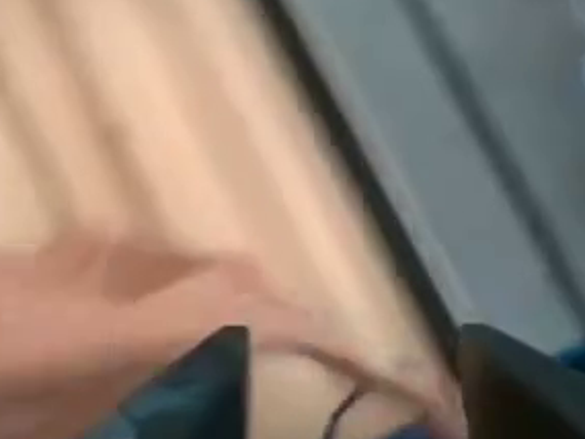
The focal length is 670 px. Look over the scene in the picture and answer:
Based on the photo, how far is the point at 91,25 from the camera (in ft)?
1.398

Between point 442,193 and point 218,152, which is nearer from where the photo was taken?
point 218,152

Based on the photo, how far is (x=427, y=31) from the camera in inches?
72.47

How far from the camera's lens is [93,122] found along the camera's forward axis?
40.0 centimetres

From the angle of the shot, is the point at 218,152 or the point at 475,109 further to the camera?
the point at 475,109

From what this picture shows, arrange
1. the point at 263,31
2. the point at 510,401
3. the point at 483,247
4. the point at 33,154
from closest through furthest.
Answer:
1. the point at 510,401
2. the point at 33,154
3. the point at 263,31
4. the point at 483,247

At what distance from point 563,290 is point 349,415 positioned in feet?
4.876

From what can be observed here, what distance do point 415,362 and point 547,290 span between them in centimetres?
137.7

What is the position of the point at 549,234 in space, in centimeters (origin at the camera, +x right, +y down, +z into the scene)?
(68.9, 4.2, 177.3)

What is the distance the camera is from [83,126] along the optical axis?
0.396 metres

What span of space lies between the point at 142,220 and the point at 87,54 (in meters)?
0.113

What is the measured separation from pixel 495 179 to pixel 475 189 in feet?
0.303

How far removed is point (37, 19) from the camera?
411 millimetres

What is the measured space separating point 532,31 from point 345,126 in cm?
181.9

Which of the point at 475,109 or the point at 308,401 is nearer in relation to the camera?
the point at 308,401

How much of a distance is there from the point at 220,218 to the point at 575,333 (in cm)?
152.3

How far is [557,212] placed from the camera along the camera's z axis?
1.826 m

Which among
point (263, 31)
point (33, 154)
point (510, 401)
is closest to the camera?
point (510, 401)

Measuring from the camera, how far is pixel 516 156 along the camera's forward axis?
182.3 centimetres

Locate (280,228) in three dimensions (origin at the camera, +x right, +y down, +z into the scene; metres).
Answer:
(-0.008, 0.006, 0.435)

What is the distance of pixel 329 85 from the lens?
19.45 inches

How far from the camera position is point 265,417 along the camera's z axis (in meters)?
0.380

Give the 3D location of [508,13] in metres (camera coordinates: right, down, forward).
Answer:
(0.660, -0.629, 2.053)
